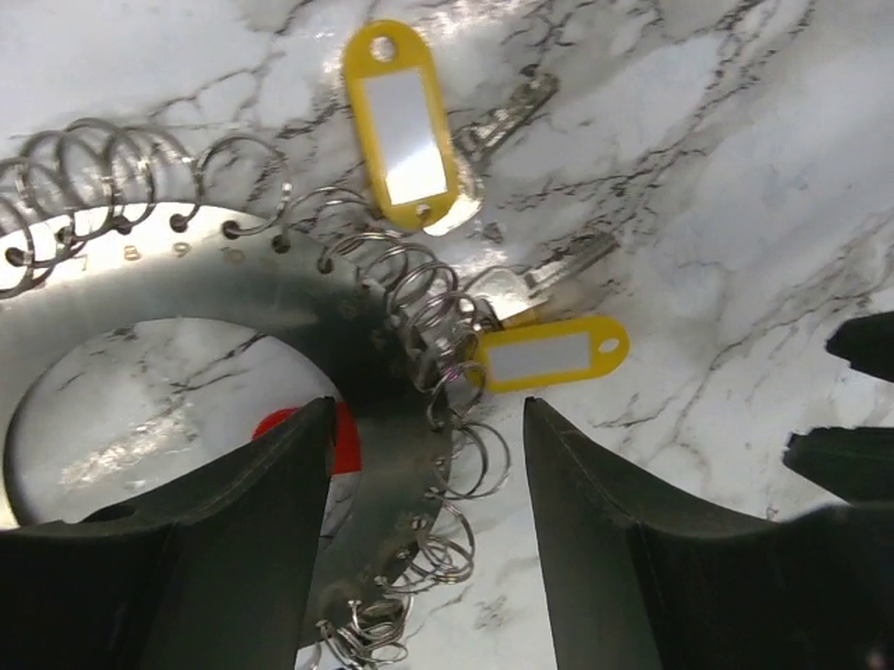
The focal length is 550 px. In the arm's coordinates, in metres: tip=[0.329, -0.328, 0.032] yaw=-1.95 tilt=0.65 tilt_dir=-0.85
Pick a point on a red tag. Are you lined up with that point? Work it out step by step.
Red tag: at (349, 440)
Spot straight below the gripper: (418, 397)
Offset right in the picture ≈ -0.020 m
Offset up in the picture ≈ -0.011 m
Picture right, in the arm's axes = (cos(yaw), sin(yaw)) = (cos(-1.95), sin(-1.95)) = (-0.370, -0.929)
Picture up, in the arm's axes = (-sin(yaw), cos(yaw)) = (0.929, -0.370)
Move = offset right × picture right + offset up × picture up = -0.020 × (-0.370, -0.929) + (-0.011) × (0.929, -0.370) = (-0.003, 0.023) m
New position = tip + move = (0.329, -0.328) + (-0.003, 0.023) = (0.326, -0.305) m
Distance to move = √((-0.003)² + 0.023²) = 0.023 m
Lined up (within 0.02 m)? 0.023 ≥ 0.02, so no
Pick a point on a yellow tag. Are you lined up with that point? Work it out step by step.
Yellow tag: at (389, 66)
Spot straight below the gripper: (418, 397)
Offset right in the picture ≈ -0.006 m
Offset up in the picture ≈ 0.087 m
Picture right, in the arm's axes = (cos(yaw), sin(yaw)) = (cos(-1.95), sin(-1.95)) = (-0.370, -0.929)
Picture up, in the arm's axes = (-sin(yaw), cos(yaw)) = (0.929, -0.370)
Move = offset right × picture right + offset up × picture up = -0.006 × (-0.370, -0.929) + 0.087 × (0.929, -0.370) = (0.083, -0.027) m
New position = tip + move = (0.329, -0.328) + (0.083, -0.027) = (0.412, -0.355) m
Distance to move = √(0.083² + (-0.027)²) = 0.087 m
Lined up (within 0.02 m)? 0.087 ≥ 0.02, so no
